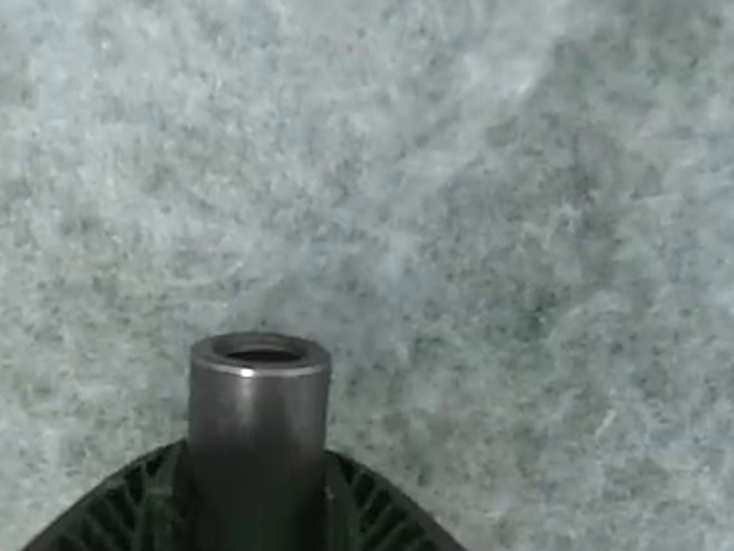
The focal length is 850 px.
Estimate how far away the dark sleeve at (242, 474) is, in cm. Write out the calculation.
Physical size ~ 1.8 cm
Edge pixels: (190, 472), (322, 478)
Size in pixels = sqrt((322 - 190)**2 + (478 - 472)**2) = 132 px
Distance = focal length * physical size / size in pixels = 850 * 1.8 / 132 = 11.6 cm
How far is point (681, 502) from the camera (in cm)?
14.2
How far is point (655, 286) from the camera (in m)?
0.139
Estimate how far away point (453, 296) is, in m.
0.135
